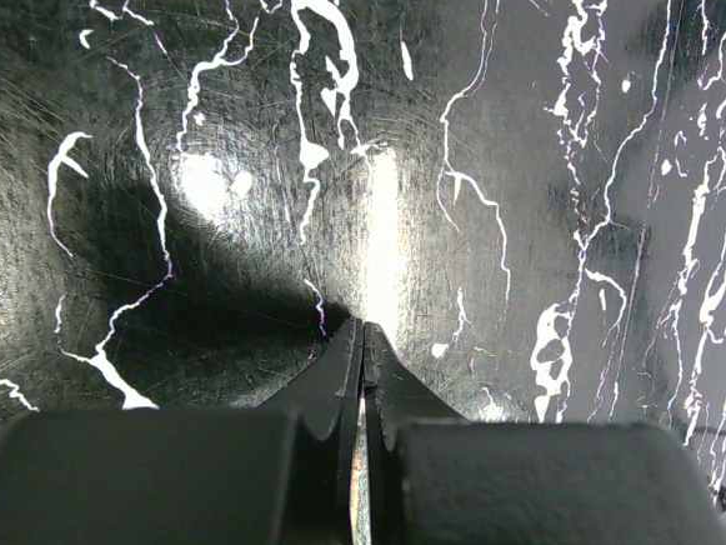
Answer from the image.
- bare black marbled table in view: Yes.
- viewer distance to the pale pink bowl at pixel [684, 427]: Not visible.
